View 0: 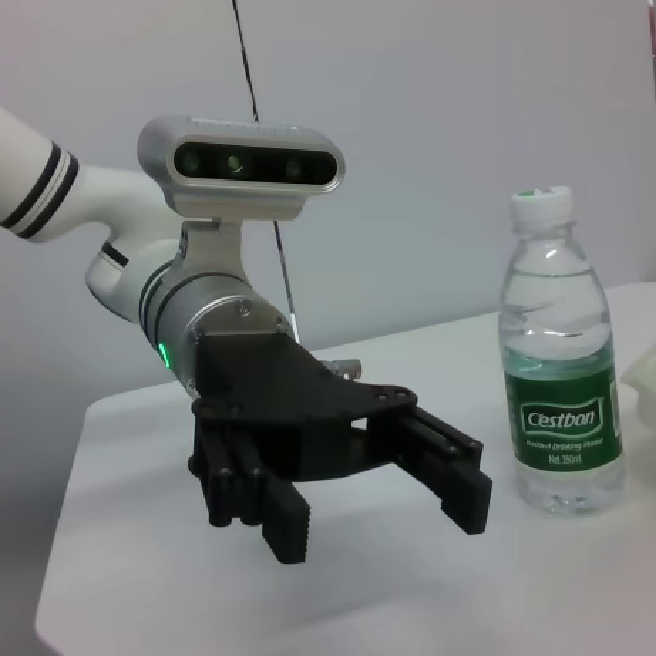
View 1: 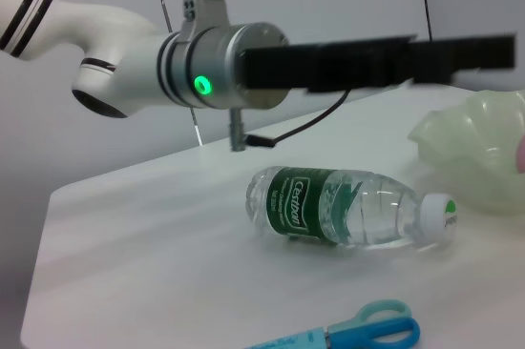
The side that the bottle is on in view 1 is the right.
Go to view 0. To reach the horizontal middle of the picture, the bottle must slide left.
